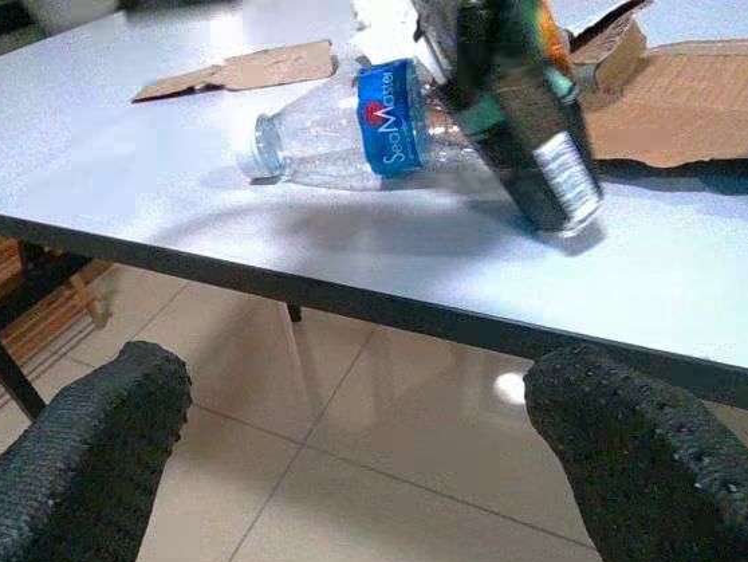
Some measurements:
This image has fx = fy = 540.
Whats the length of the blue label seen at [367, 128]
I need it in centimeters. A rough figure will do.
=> 5 cm.
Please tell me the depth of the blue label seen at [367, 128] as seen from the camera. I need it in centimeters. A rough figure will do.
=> 24 cm.
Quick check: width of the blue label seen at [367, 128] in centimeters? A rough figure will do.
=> 3 cm.
